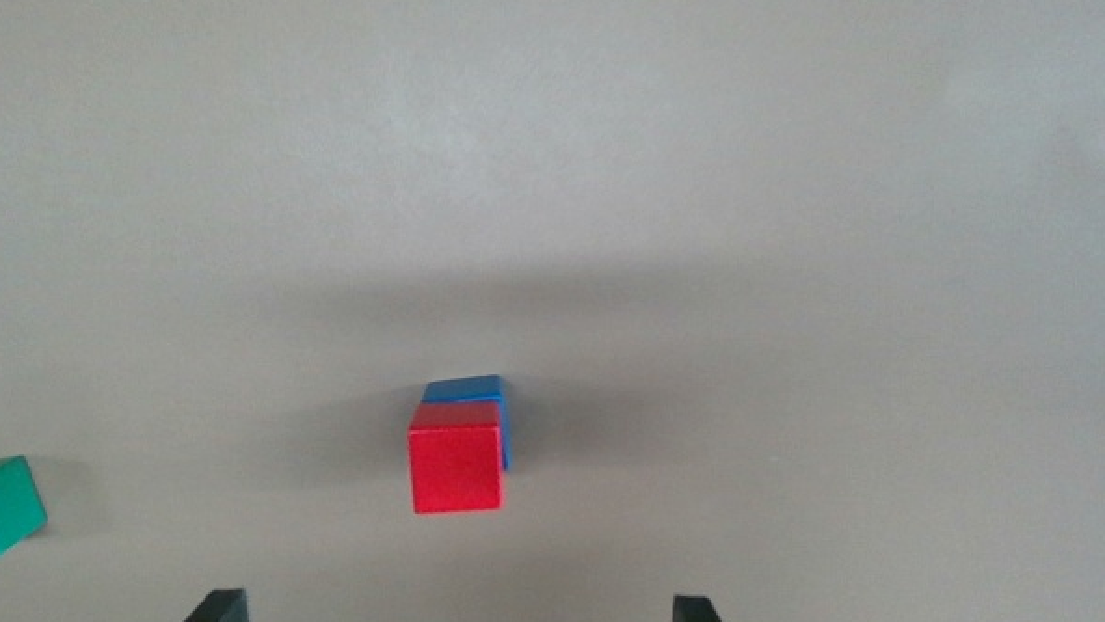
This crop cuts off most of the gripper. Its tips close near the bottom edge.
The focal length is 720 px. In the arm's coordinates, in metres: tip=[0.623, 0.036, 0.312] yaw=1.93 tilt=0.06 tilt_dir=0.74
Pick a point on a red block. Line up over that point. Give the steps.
Red block: at (454, 438)
Spot straight below the gripper: (482, 357)
Offset right in the image ≈ -0.015 m
Offset up in the image ≈ -0.024 m
Image right, in the arm's axes = (cos(yaw), sin(yaw)) = (cos(1.93), sin(1.93)) = (-0.352, 0.936)
Image up, in the arm's axes = (-sin(yaw), cos(yaw)) = (-0.936, -0.352)
Move = offset right * image right + offset up * image up = -0.015 * (-0.352, 0.936) + (-0.024) * (-0.936, -0.352) = (0.028, -0.006) m
Goal = tip + move = (0.623, 0.036) + (0.028, -0.006) = (0.651, 0.030) m
Distance to move = sqrt(0.028^2 + (-0.006)^2) = 0.029 m
Already lined up (within 0.02 m)? 0.029 >= 0.02, so no
